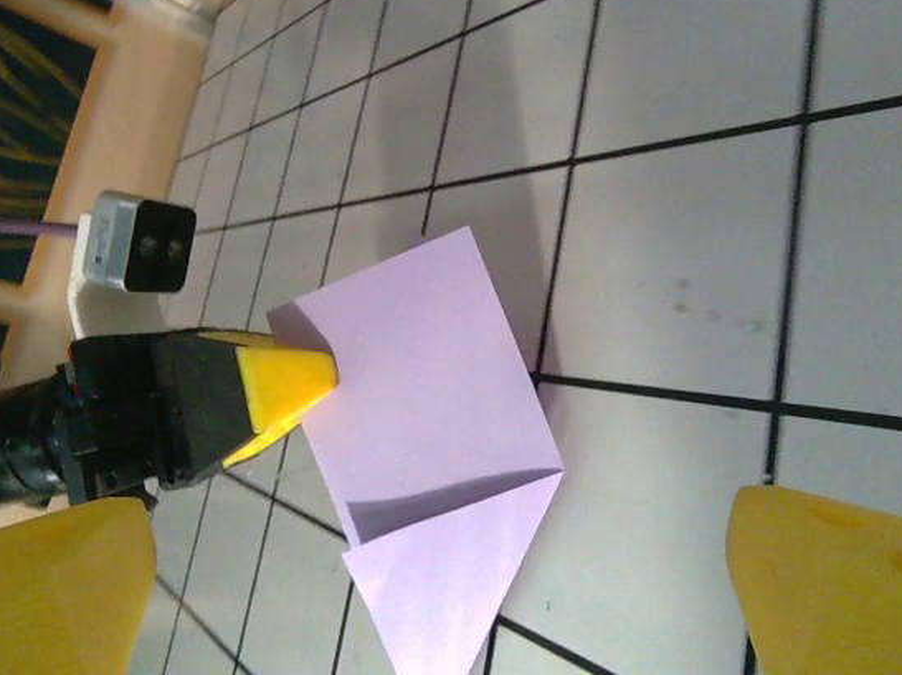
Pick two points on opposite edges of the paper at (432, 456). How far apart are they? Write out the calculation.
Actual span ≈ 14.7 cm
Opposite edges: (362, 272), (493, 616)
Span in the image = sqrt((493 - 362)^2 + (616 - 272)^2) = 368 px
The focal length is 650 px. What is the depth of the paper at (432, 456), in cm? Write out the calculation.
Distance = focal length * actual span / span in the image = 650 * 14.7 / 368 = 26.0 cm
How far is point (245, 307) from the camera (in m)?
0.528
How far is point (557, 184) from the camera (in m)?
0.304
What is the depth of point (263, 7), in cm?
68.8
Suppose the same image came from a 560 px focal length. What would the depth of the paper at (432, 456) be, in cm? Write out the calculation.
Distance = focal length * actual span / span in the image = 560 * 14.7 / 368 = 22.4 cm
